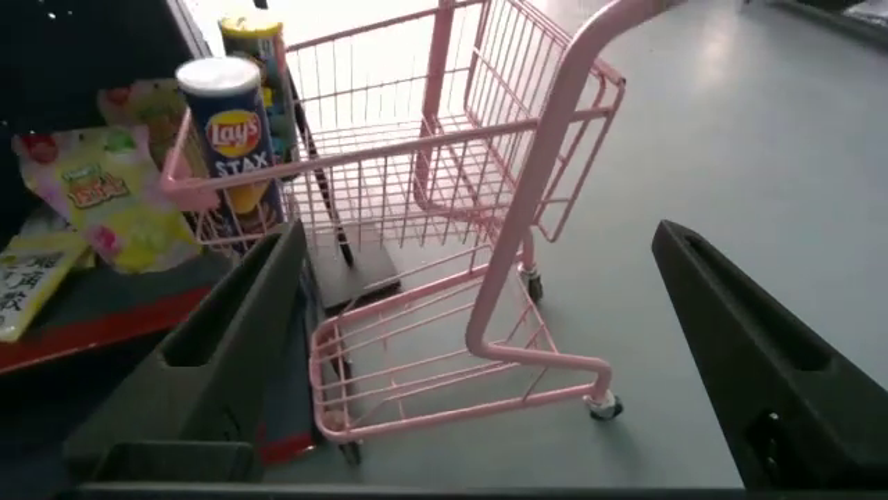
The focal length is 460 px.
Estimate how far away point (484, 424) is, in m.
1.071
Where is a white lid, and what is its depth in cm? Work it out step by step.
Position in the image: (214, 77)
Opposite edges: (176, 77), (260, 77)
Span in pixels = 260 - 176 = 84 px
Real span: about 7.0 cm
Distance = focal length * real span / span in pixels = 460 * 7.0 / 84 = 38.3 cm
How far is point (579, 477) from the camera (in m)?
0.986
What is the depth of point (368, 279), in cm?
127.2
